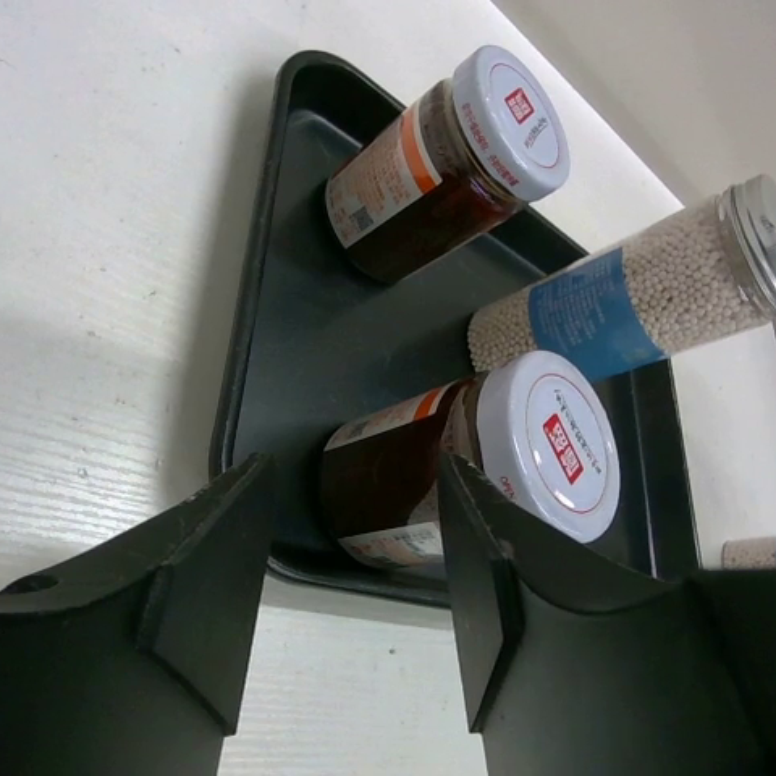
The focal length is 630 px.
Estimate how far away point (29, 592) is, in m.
0.07
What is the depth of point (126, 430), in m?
0.20
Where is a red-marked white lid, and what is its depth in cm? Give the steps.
Location: (510, 125)
Opposite edges: (469, 57), (552, 192)
Span in the image = √((552 − 469)² + (192 − 57)²) = 158 px
Physical span ≈ 5.8 cm
Depth = focal length × physical span ÷ span in the image = 630 × 5.8 ÷ 158 = 23.1 cm
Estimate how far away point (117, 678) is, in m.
0.06
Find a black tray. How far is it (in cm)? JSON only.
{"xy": [333, 346], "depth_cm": 27.3}
